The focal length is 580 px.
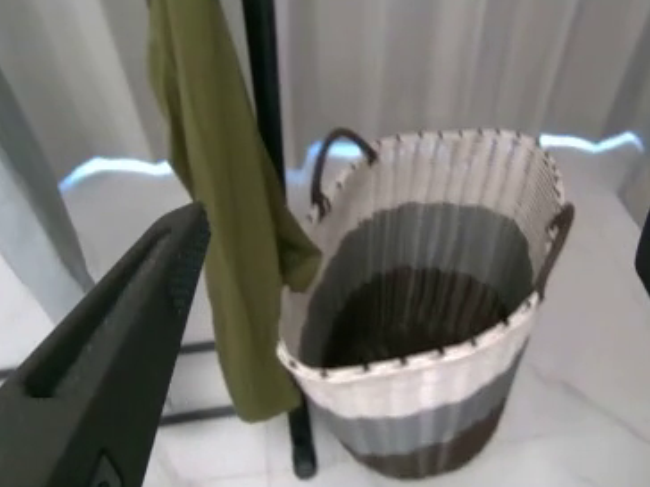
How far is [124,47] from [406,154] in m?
0.730

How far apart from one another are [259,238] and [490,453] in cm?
70.1

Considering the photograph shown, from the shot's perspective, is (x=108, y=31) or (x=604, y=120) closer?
(x=108, y=31)

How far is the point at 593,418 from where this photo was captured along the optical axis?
1.055 metres

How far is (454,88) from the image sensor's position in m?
1.402

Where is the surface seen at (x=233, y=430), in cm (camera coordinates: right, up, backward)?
(-16.2, -33.7, -106.4)

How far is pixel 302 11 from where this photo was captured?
48.18 inches

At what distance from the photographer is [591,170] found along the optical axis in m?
1.557

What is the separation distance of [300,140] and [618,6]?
32.15 inches

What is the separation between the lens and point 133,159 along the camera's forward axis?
154.0 centimetres

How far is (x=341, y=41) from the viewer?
50.97 inches

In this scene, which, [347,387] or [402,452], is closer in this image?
[347,387]

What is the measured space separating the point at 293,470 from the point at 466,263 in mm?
484

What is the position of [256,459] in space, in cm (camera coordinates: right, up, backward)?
(-11.6, -37.6, -102.7)

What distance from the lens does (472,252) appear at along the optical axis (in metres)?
1.065

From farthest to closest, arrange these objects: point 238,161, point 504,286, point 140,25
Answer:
point 140,25, point 504,286, point 238,161

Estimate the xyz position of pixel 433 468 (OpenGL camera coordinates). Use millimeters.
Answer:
(177, -366, -932)

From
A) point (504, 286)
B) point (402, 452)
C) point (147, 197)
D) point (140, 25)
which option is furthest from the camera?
point (147, 197)

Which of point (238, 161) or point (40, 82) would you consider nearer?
point (238, 161)

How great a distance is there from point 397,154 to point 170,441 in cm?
64.2

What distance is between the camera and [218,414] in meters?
1.080

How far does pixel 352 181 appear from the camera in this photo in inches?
33.41

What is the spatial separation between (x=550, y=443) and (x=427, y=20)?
3.029 feet
